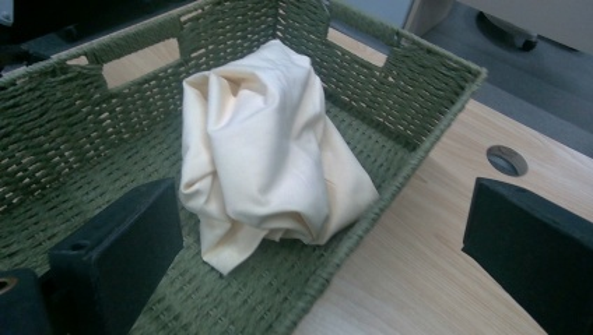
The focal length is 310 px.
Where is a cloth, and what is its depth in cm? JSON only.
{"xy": [277, 184], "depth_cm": 23.4}
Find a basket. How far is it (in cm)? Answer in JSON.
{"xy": [91, 136], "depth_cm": 29.1}
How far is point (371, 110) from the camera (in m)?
0.38
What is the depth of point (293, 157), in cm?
26.4
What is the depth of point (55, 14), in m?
1.19
